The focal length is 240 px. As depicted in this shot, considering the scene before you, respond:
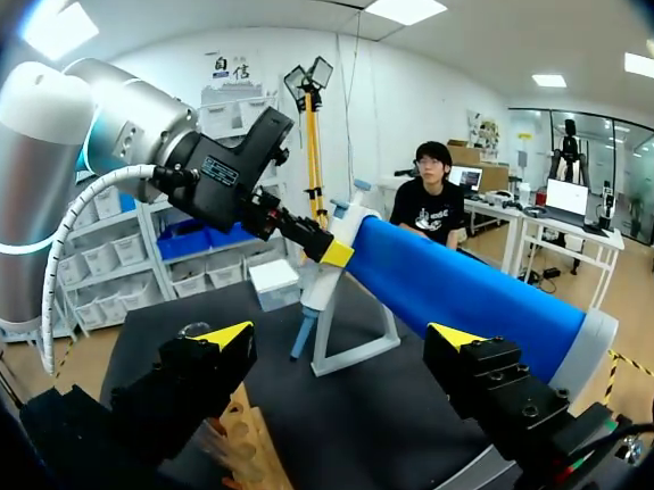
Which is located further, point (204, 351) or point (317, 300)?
point (317, 300)

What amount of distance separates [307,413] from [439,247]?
302 millimetres

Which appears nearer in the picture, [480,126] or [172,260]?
[172,260]

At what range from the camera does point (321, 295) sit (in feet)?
0.823

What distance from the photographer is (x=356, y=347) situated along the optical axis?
41.6 centimetres

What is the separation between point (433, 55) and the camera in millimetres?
2405

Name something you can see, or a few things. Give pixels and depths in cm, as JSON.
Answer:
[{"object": "pipette", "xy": [311, 308], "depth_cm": 25.2}]

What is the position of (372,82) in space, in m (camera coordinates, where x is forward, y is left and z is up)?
(2.352, -0.514, 1.941)

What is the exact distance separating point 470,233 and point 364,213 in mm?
3121

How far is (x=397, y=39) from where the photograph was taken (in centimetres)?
207.0

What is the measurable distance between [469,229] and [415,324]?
3.158 meters

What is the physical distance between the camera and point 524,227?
3.764 ft

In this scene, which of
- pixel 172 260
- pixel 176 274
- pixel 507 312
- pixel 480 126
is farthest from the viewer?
pixel 480 126

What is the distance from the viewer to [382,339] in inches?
16.03

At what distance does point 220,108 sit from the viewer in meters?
1.442

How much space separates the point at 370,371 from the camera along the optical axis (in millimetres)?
357

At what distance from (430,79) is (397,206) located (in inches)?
107.32

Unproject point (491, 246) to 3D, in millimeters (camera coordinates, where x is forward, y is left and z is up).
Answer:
(2453, -2021, -21)
